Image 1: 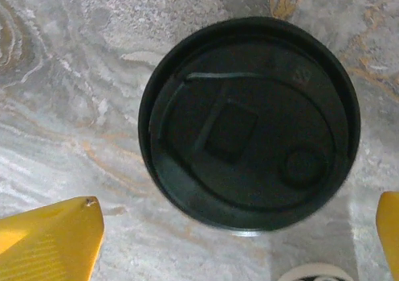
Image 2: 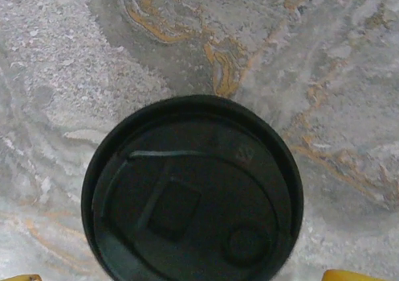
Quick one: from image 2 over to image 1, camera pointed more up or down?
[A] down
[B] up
[A] down
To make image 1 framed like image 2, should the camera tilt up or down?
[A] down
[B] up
[B] up
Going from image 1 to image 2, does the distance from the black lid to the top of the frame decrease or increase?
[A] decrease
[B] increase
[B] increase
